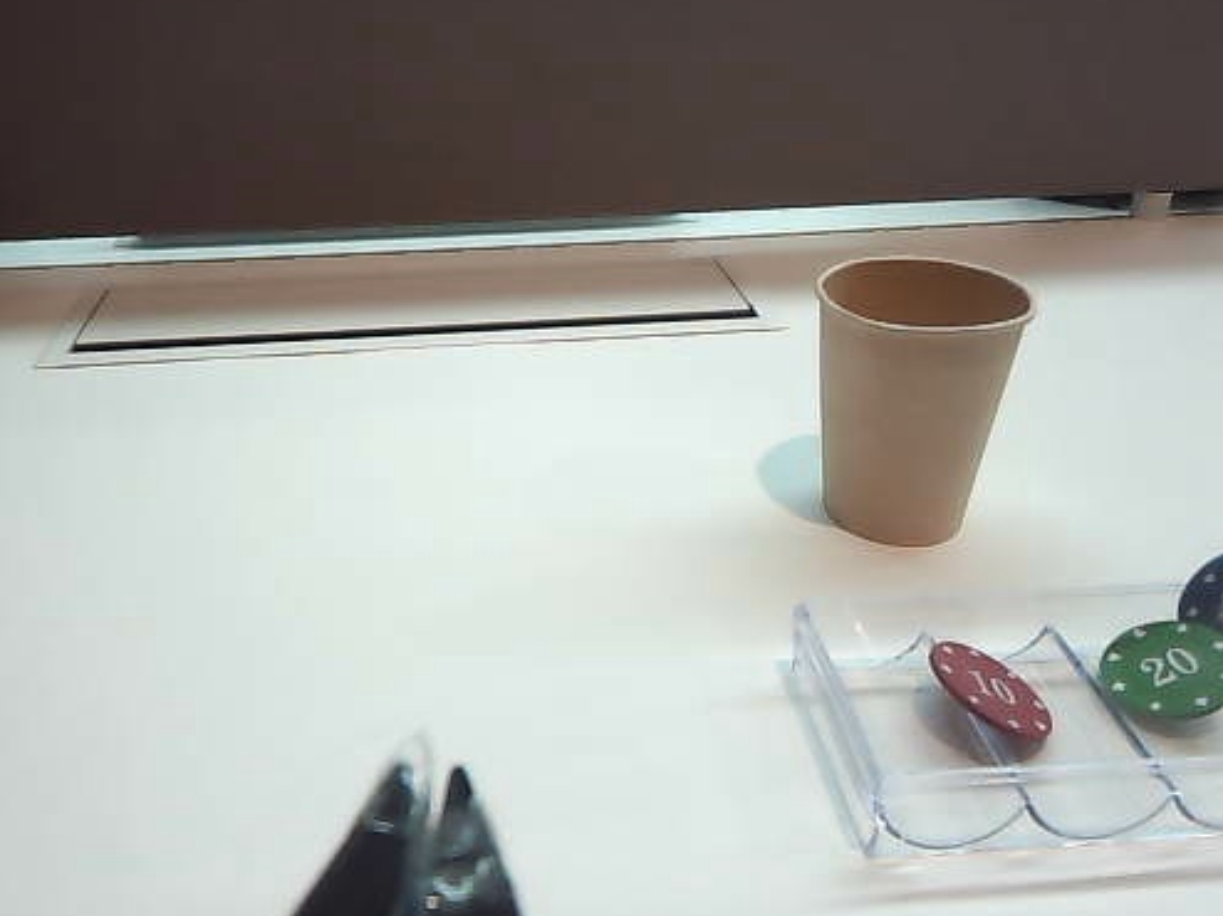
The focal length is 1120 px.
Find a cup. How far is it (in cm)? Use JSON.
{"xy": [922, 332], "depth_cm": 37.6}
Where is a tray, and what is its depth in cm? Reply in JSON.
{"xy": [927, 781], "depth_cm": 31.5}
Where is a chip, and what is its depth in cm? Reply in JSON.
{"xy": [1164, 669], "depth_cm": 33.8}
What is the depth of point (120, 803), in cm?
31.3
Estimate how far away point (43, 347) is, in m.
0.591
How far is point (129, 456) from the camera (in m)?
0.488
